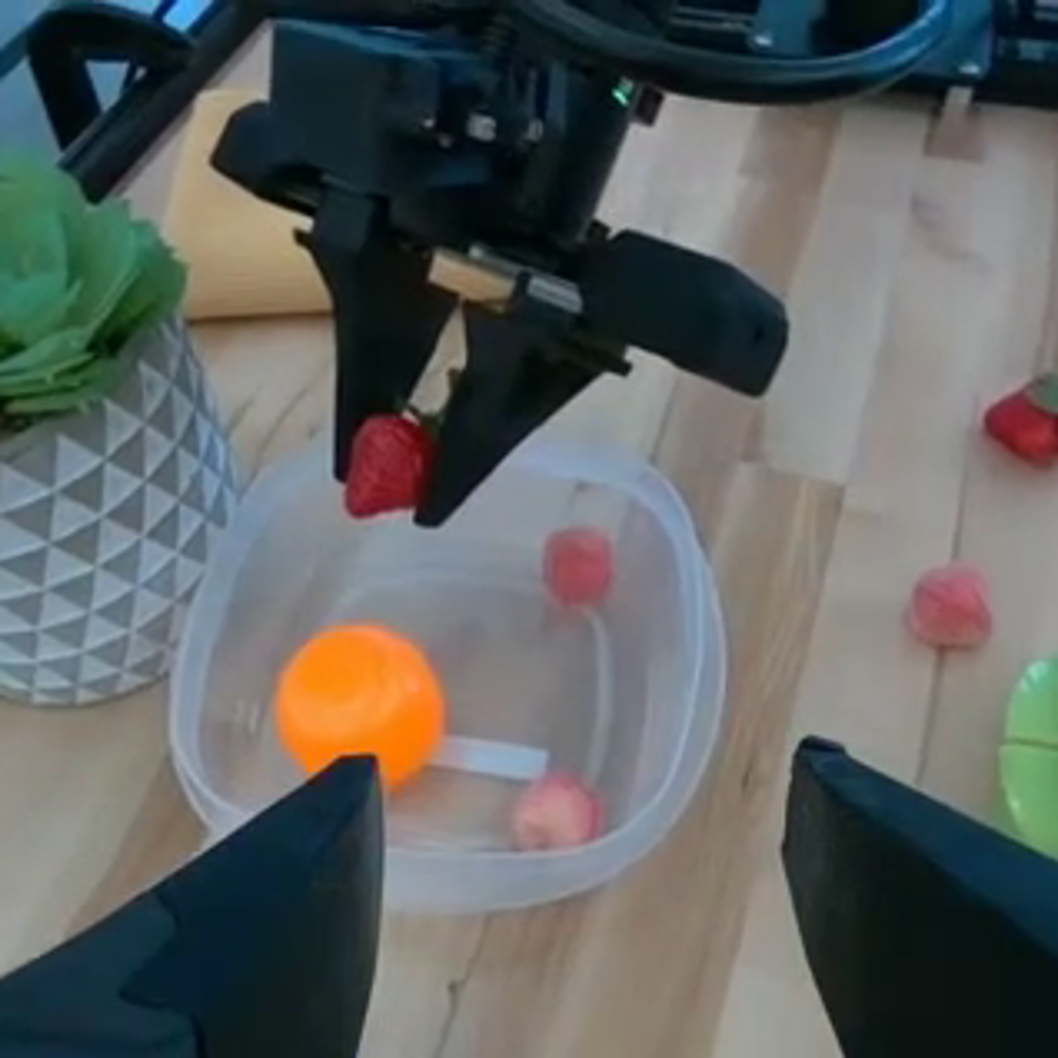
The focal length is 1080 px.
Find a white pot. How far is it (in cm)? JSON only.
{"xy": [34, 543], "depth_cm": 32.1}
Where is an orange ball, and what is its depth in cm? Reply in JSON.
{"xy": [357, 697], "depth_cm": 33.4}
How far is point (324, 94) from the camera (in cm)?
26.4
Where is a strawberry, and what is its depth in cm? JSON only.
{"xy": [1039, 420], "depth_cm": 42.5}
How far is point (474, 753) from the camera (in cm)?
37.0
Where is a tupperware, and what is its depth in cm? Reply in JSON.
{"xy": [580, 687], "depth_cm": 38.7}
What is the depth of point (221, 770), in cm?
37.7
